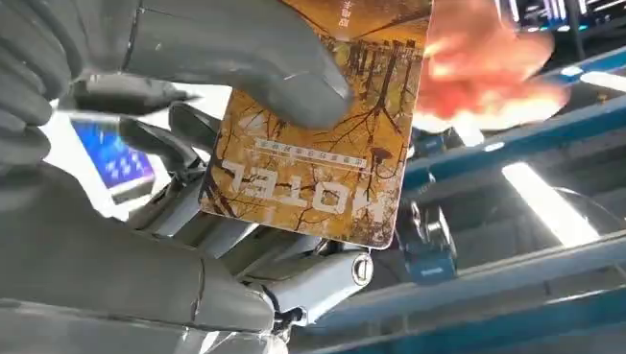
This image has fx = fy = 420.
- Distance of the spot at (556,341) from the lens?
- roughly 2.022 meters
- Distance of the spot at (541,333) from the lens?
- roughly 2.021 meters
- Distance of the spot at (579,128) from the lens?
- roughly 3.563 meters
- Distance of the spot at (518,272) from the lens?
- roughly 2.194 meters
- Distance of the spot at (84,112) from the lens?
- roughly 1.219 meters
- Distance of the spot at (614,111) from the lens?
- roughly 3.457 meters
